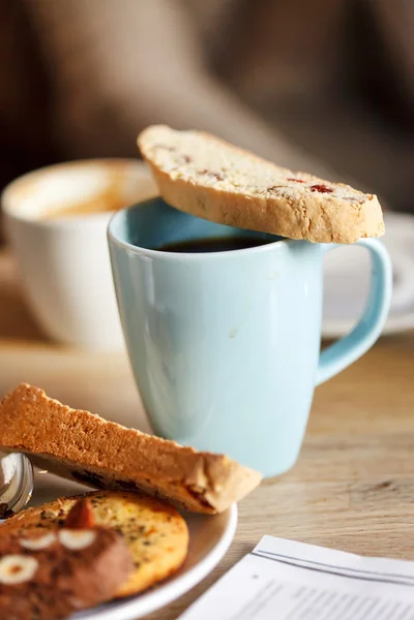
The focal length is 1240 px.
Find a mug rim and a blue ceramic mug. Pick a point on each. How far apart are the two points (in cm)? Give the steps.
Mug rim: pixel (191, 254), depth ≈ 47.6 cm
Blue ceramic mug: pixel (231, 333), depth ≈ 48.6 cm
Difference in the image plane ≈ 3.4 cm
Depth difference = 48.6 − 47.6 = 1.0 cm
Distance = √(difference in the image plane² + depth difference²) = √(3.4² + 1.0²) = 3.5 cm
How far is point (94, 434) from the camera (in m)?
0.466
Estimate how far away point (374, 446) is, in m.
0.536
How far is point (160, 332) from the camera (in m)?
0.495
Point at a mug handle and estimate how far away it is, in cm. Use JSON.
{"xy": [367, 318], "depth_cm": 52.8}
